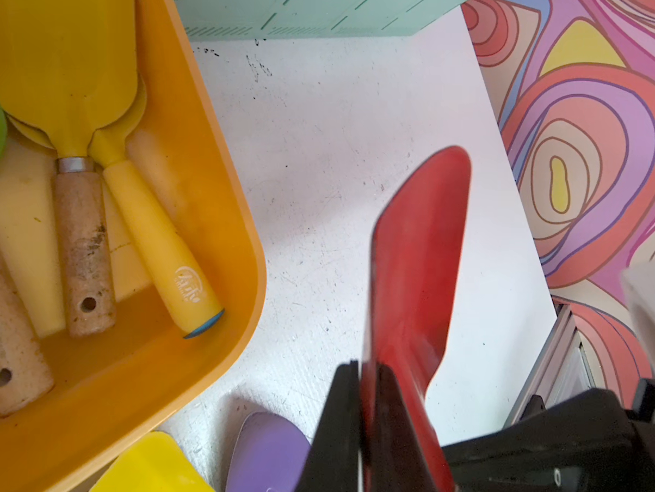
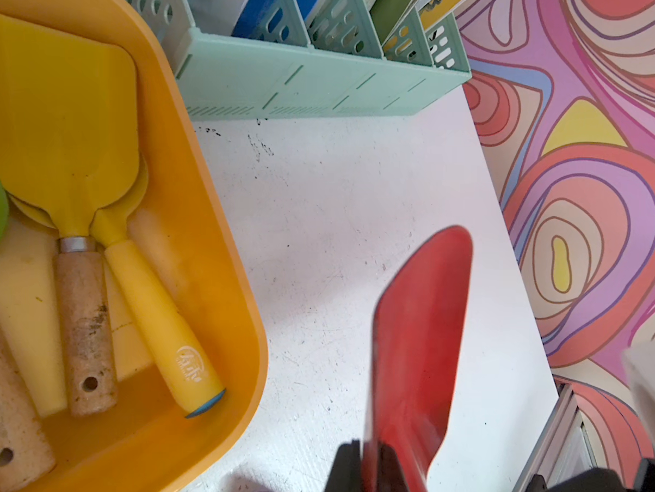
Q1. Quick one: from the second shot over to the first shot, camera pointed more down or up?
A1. down

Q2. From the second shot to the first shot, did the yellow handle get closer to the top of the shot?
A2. yes

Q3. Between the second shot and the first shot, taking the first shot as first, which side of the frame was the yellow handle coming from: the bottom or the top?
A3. the top

